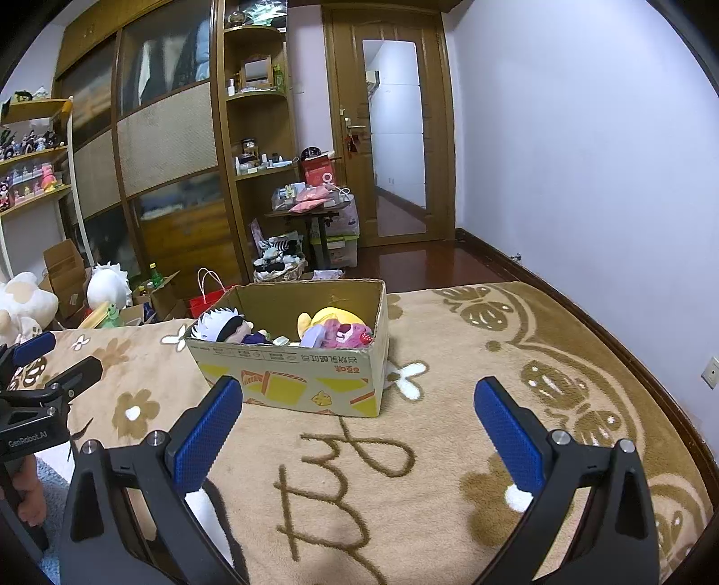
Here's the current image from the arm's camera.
**Question:** depth of the spot at column 323, row 86
I need it in inches. Leave out the unit.
**Answer:** 58.9

**Question:** depth of the spot at column 394, row 476
I need it in inches. Leave out the unit.
**Answer:** 9.3

**Question:** depth of the spot at column 484, row 157
I need it in inches. Leave out the unit.
**Answer:** 62.4

**Question:** depth of the spot at column 496, row 465
I need it in inches. Leave out the unit.
**Answer:** 8.8

**Question:** depth of the spot at column 545, row 399
I need it in inches. Leave out the unit.
**Answer:** 11.0

**Question:** depth of the spot at column 589, row 300
I need it in inches. Leave out the unit.
**Answer:** 37.3

